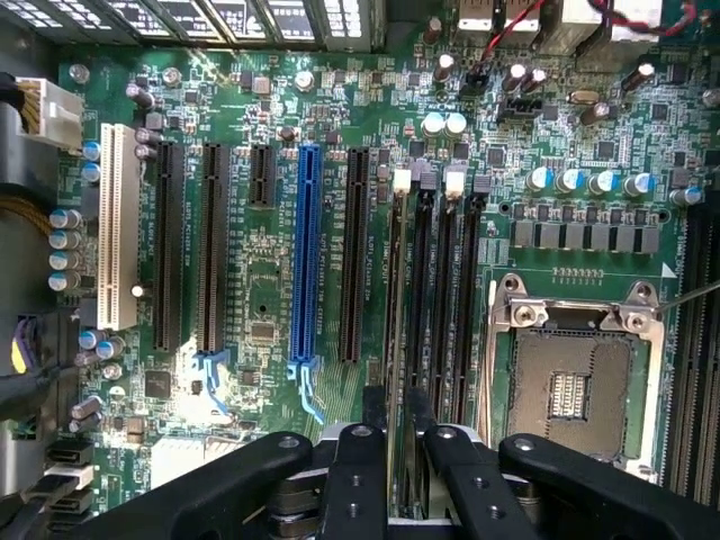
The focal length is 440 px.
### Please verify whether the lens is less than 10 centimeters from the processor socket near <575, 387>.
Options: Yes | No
No

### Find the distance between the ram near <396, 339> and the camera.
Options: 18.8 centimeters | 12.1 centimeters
18.8 centimeters

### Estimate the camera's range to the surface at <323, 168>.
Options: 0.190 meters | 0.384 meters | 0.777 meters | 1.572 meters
0.190 meters

